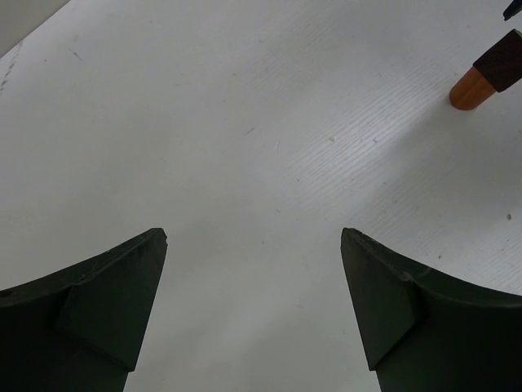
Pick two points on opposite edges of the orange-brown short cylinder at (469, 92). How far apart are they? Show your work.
Actual size ~ 2.7 cm
Endpoints: (458, 81), (480, 103)
Apparent size = sqrt((480 - 458)**2 + (103 - 81)**2) = 31 px
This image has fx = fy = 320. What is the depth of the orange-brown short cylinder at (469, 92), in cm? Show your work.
Distance = focal length * actual size / apparent size = 320 * 2.7 / 31 = 27.9 cm
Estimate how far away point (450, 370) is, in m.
0.066
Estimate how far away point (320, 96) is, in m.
0.321
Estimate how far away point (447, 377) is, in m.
0.067
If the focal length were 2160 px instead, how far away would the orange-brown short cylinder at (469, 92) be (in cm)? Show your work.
Distance = focal length * actual size / apparent size = 2160 * 2.7 / 31 = 188.1 cm
